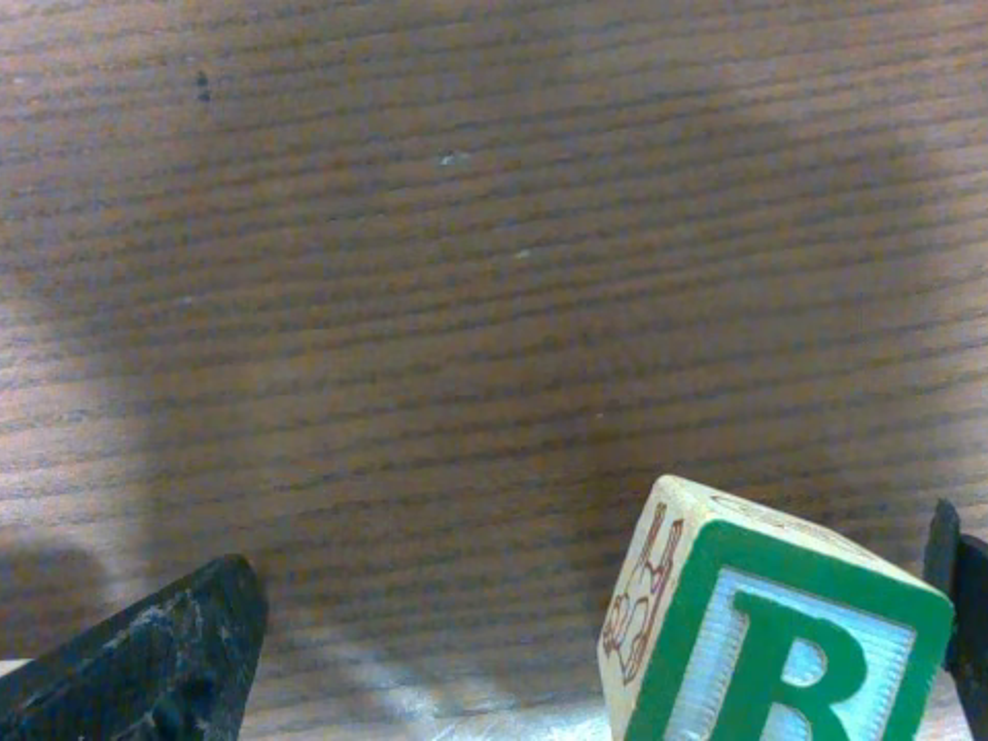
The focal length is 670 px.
Query: Is the tool tip left of the cube? Answer yes or no.
Result: Yes.
